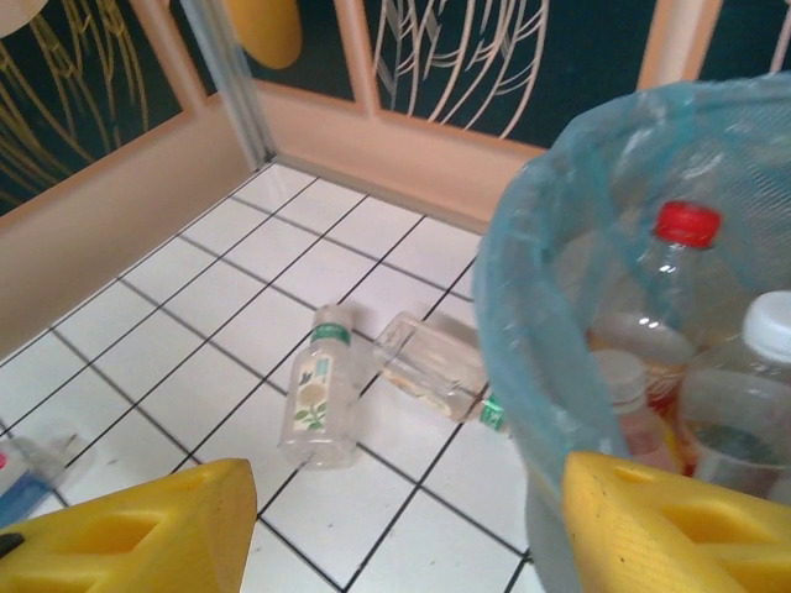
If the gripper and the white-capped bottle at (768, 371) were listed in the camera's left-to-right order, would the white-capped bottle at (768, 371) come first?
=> no
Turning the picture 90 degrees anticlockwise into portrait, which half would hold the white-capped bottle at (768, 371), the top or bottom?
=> top
